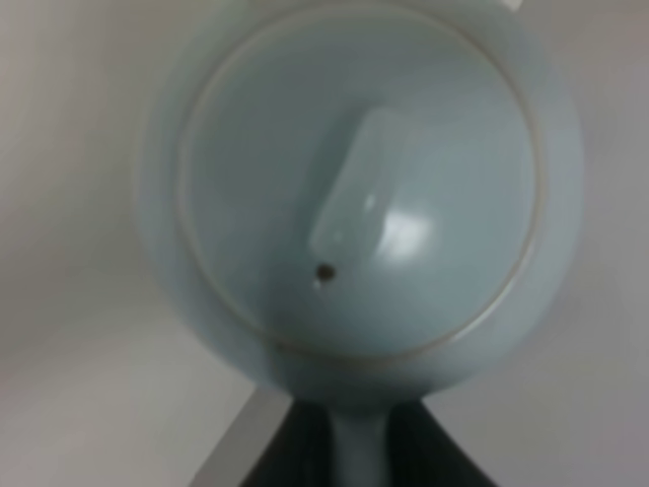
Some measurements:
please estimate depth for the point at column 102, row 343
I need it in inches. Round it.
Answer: 9
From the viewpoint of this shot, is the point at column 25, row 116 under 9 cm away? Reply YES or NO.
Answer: NO
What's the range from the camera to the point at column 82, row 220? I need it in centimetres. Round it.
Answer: 20
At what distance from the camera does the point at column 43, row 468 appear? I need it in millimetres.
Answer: 244
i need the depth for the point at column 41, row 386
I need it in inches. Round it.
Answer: 9
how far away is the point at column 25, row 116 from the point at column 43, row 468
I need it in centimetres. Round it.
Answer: 15
